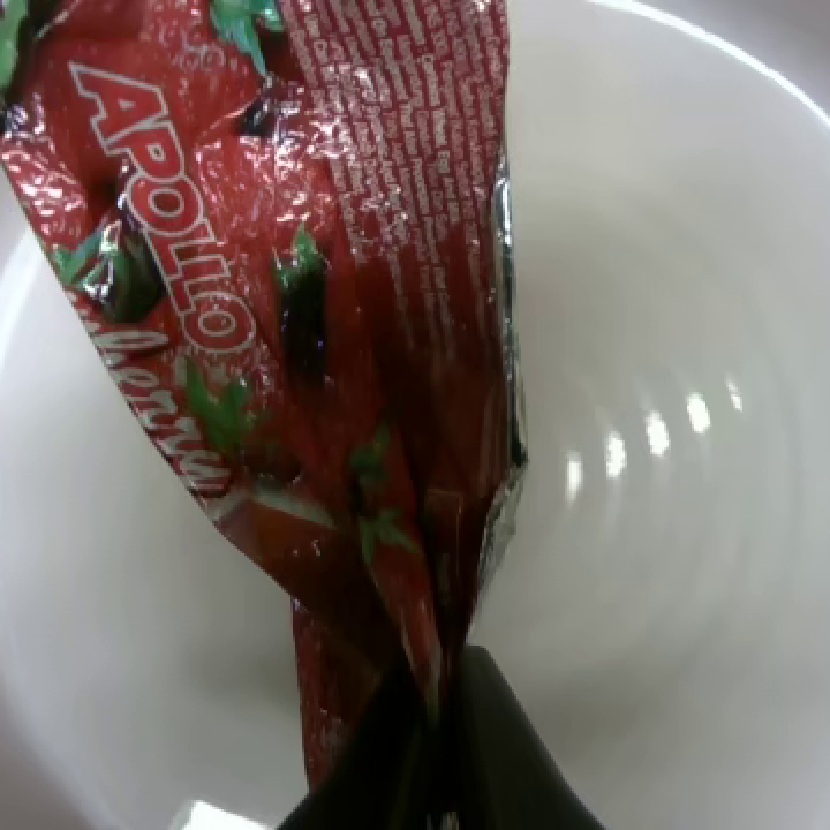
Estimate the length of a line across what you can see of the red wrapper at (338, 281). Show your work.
Physical size: about 4.8 cm
Endpoints: (121, 390), (505, 198)
Apparent size = sqrt((505 - 121)^2 + (390 - 198)^2) = 429 px
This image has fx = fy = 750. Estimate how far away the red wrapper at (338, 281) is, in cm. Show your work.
Depth = focal length * physical size / apparent size = 750 * 4.8 / 429 = 8.4 cm
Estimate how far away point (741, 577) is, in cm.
11.4
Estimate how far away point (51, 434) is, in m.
0.113
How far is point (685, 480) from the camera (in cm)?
11.7
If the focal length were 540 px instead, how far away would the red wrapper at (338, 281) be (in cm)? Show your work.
Depth = focal length * physical size / apparent size = 540 * 4.8 / 429 = 6.0 cm
